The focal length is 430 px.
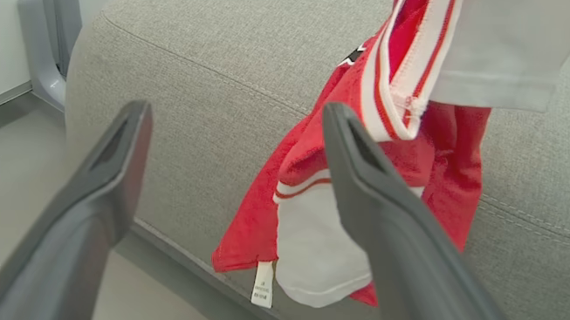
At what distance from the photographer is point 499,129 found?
1.156ft

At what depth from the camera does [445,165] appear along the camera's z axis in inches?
12.08

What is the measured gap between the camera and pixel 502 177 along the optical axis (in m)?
0.331

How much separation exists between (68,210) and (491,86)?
0.225 m

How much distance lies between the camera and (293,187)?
0.794 feet

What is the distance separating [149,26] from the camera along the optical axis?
0.395 m

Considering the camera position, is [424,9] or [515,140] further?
[515,140]

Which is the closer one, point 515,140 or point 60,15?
point 515,140

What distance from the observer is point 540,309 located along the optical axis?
1.075ft

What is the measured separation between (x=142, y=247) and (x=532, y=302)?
455 millimetres

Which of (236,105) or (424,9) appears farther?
(236,105)

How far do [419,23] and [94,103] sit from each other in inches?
13.39

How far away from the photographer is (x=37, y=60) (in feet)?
2.103

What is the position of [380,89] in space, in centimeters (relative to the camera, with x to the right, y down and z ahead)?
(4.2, -3.2, 19.3)

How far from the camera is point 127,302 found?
526mm

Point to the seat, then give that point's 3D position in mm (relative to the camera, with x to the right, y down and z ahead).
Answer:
(234, 18), at (-48, -140, 404)

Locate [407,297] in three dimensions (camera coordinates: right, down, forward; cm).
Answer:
(2.0, 2.2, 7.4)

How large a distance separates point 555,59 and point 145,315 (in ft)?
1.618
